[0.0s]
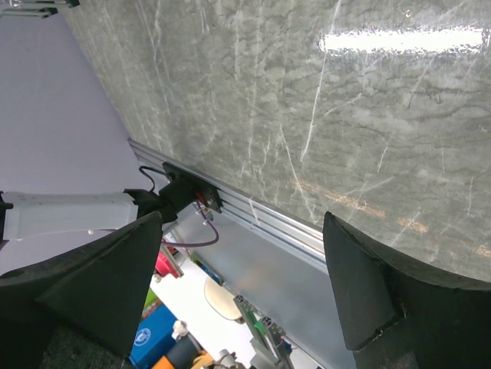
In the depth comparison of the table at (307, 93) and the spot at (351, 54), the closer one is the spot at (351, 54).
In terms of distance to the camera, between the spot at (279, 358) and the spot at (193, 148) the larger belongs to the spot at (279, 358).
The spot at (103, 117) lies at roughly 76.6 cm from the camera.
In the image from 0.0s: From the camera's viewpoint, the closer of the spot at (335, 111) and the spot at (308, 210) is the spot at (335, 111).
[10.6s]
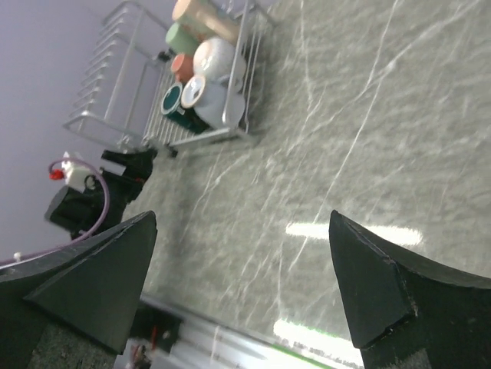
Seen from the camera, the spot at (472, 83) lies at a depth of 37.8 cm.
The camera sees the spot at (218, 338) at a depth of 51.2 cm.
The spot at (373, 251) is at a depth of 9.4 cm.
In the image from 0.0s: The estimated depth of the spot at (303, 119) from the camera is 30.4 cm.
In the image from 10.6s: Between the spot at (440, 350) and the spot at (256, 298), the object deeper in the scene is the spot at (256, 298).
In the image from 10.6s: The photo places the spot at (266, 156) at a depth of 57.2 cm.
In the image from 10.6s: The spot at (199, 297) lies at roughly 57.3 cm from the camera.
